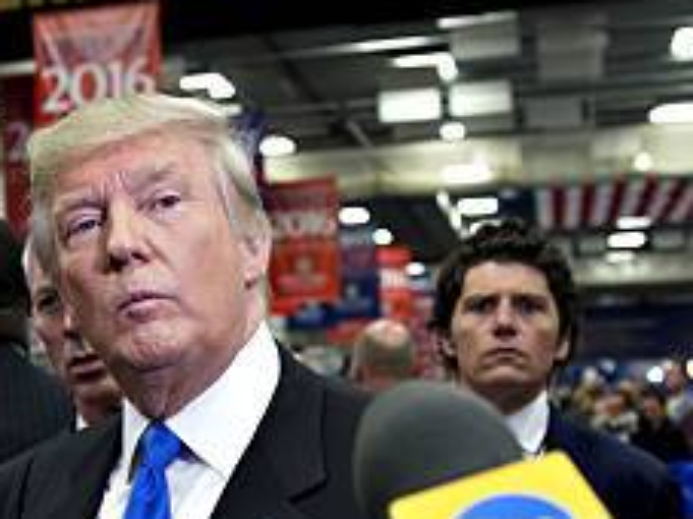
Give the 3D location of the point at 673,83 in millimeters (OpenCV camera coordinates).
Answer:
(3702, -1967, 16263)

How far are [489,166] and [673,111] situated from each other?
8.77 ft

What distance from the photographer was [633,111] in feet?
57.3

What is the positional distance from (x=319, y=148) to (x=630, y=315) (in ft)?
58.6

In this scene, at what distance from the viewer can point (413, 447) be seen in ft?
2.61

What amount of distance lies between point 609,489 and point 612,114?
15.0 m

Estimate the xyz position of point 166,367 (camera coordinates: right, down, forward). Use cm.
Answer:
(-21, 13, 161)

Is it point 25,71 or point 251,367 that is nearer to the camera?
point 251,367

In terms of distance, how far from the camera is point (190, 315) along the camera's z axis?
1626mm

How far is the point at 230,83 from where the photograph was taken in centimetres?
1504

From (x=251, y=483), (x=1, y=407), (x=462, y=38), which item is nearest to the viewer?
(x=251, y=483)

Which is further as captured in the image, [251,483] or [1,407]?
[1,407]

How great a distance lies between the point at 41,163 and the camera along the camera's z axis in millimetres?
1812

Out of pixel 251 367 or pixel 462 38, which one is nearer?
pixel 251 367

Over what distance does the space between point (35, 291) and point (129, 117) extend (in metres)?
1.36

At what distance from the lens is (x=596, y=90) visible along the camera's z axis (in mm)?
16168

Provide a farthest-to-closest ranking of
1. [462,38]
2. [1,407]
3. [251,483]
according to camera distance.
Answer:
1. [462,38]
2. [1,407]
3. [251,483]

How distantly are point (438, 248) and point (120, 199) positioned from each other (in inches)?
1038

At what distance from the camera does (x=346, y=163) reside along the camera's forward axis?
760 inches

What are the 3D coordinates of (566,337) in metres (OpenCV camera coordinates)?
(0.57, 0.21, 3.64)

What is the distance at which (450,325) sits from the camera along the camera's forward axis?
12.1 feet

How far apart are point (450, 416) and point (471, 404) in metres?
0.02

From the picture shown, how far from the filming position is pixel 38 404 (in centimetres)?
304
